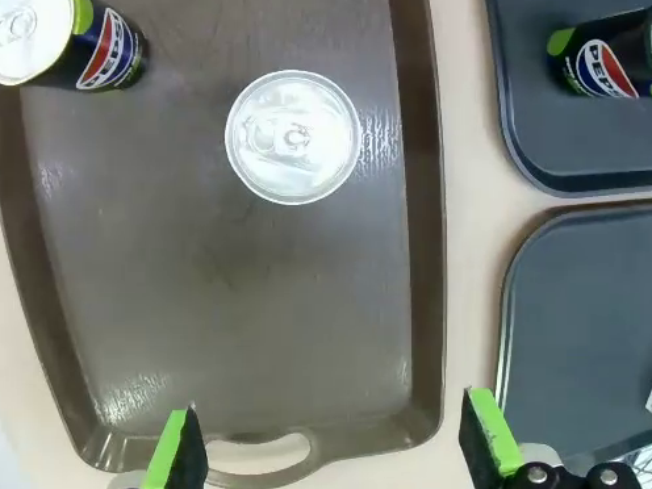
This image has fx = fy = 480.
Question: How far is pixel 275,270 located from pixel 398,71? In cm, please. Leave out the unit.
Answer: 15.7

Question: How far is pixel 112,259 to pixel 388,93? In cm, please. Leave out the unit.
Answer: 21.3

Question: So how far away from us is pixel 398,71 in this picture? In cm, please. Leave out the unit.
Answer: 30.2

Question: Which one is less deep in the scene, pixel 232,213 or pixel 389,468?
Answer: pixel 232,213

